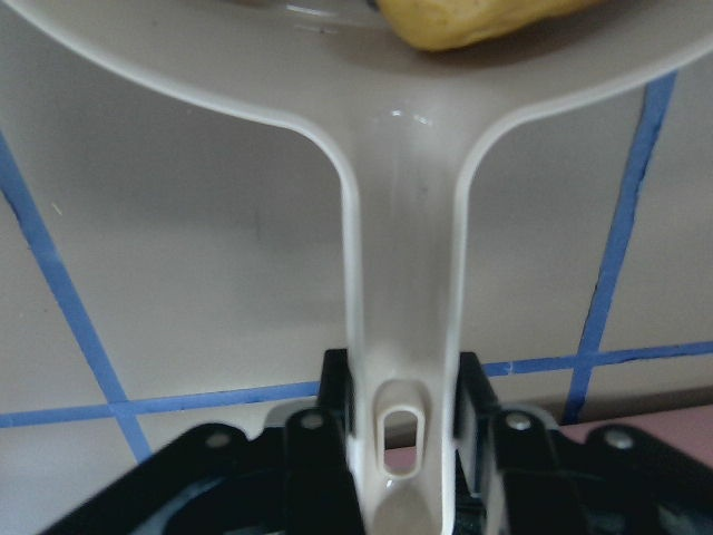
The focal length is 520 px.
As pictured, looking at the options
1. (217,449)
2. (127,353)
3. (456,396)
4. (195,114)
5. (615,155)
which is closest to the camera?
(217,449)

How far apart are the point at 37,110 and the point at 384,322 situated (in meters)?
0.13

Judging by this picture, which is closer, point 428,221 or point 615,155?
point 428,221

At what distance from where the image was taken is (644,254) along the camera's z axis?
22.3cm

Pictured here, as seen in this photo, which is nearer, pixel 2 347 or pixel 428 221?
pixel 428 221

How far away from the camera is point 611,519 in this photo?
9.7 centimetres

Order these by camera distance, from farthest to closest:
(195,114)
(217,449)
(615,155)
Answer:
(615,155), (195,114), (217,449)

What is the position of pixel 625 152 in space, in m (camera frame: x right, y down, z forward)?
(0.101, -0.044, 0.197)

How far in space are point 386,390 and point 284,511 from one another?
0.08m

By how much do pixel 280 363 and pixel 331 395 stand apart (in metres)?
0.11

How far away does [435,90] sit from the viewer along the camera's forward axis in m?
0.14

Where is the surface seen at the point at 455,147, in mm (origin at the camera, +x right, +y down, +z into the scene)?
(26, -33, 141)

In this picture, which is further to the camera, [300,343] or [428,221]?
[300,343]

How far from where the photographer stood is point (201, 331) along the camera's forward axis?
220 mm

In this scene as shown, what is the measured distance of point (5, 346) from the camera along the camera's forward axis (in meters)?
0.21

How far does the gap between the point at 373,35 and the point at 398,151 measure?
0.04 m

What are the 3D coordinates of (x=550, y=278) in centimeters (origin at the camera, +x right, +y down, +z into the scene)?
(8.2, 0.5, 22.4)

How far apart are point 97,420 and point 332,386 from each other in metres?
0.17

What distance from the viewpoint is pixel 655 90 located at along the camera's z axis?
0.19 m

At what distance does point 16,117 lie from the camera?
6.54 inches

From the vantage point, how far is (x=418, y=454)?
15.6cm

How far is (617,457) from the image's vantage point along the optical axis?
0.10 m

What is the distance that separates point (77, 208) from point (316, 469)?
147mm
